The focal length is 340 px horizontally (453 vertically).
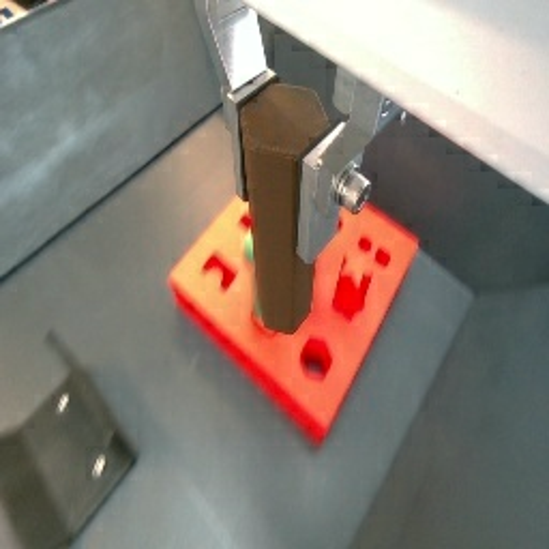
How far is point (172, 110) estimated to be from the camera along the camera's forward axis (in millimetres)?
583

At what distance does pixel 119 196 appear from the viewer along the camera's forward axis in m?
0.53

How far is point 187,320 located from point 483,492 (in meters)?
0.34

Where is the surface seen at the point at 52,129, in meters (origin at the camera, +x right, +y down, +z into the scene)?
(-0.318, -0.160, 0.489)

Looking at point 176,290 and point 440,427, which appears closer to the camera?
point 440,427

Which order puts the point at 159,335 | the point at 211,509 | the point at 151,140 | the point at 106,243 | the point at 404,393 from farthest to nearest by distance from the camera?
the point at 151,140 > the point at 106,243 > the point at 159,335 > the point at 404,393 > the point at 211,509

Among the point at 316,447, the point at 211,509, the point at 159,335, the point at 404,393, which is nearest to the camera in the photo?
the point at 211,509

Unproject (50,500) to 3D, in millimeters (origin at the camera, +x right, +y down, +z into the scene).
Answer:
(-225, 175, 342)

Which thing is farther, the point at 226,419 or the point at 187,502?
the point at 226,419

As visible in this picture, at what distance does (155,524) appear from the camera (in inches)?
13.48

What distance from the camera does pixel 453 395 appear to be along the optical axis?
0.37m

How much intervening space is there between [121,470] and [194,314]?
153 millimetres

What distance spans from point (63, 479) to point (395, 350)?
398 mm

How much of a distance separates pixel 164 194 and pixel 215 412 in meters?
0.28

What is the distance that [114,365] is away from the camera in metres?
0.41

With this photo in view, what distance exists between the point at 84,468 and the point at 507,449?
0.42 m

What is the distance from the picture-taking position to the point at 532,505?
26.2 centimetres

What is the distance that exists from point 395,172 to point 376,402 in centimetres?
23.5

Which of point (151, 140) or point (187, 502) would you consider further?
point (151, 140)

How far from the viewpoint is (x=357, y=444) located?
1.238 ft

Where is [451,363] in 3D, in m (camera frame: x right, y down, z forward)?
(0.223, 0.081, 0.404)

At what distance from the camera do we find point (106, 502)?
1.149 feet

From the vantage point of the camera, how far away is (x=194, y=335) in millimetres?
433
